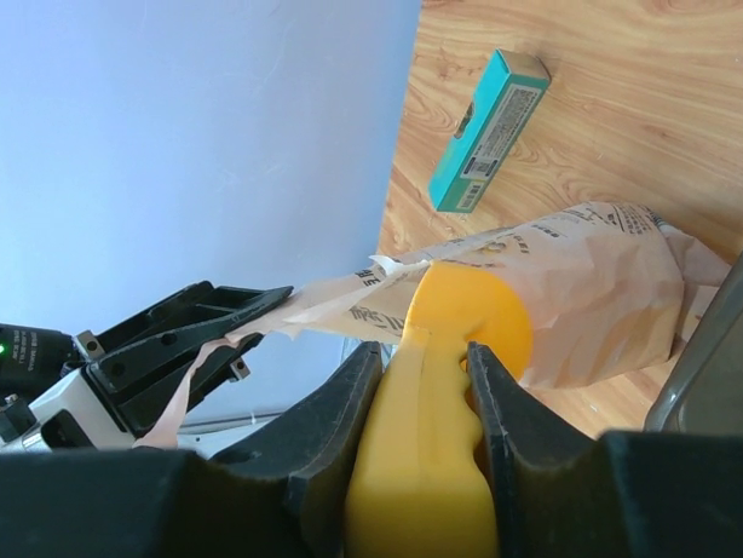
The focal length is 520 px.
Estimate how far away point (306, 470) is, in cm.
6.1
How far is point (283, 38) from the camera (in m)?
0.724
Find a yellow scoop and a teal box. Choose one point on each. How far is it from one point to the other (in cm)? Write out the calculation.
Yellow scoop: pixel (421, 535), depth ≈ 7.5 cm
Teal box: pixel (514, 79), depth ≈ 48.1 cm
Gap across the image ≈ 24.5 cm
Depth gap = 48.1 - 7.5 = 40.6 cm
Straight-line distance = √(gap across the image² + depth gap²) = √(24.5² + 40.6²) = 47.4 cm
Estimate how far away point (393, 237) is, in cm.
83.3
